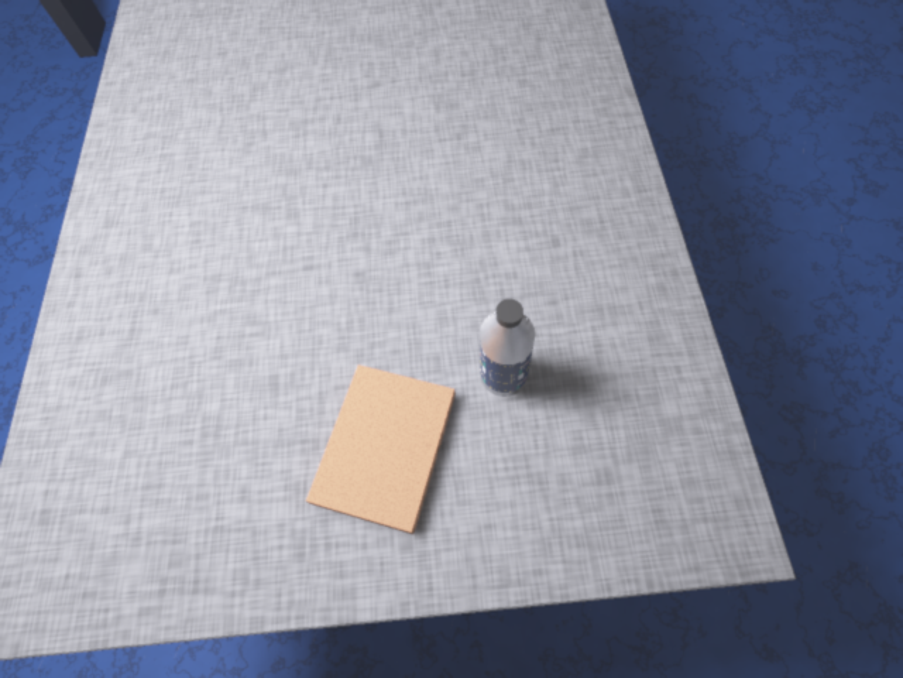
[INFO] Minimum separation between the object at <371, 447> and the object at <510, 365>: 40 mm
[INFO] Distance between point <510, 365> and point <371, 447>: 208 mm
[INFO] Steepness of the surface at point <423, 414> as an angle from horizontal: 0°
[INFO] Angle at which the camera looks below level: 64°
